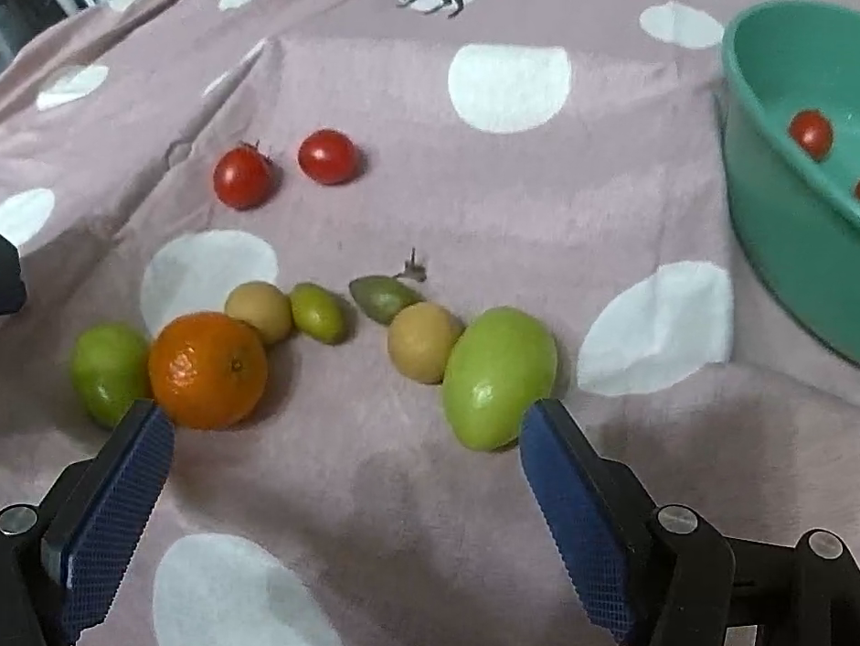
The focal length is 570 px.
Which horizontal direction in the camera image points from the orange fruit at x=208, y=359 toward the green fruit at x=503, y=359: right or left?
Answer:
right
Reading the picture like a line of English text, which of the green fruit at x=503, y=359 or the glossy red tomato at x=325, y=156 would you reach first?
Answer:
the glossy red tomato
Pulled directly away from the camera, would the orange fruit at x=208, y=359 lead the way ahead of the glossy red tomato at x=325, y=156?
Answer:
no
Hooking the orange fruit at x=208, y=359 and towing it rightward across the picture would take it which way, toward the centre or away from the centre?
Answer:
toward the centre
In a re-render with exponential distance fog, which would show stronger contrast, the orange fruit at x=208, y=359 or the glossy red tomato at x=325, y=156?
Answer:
the orange fruit
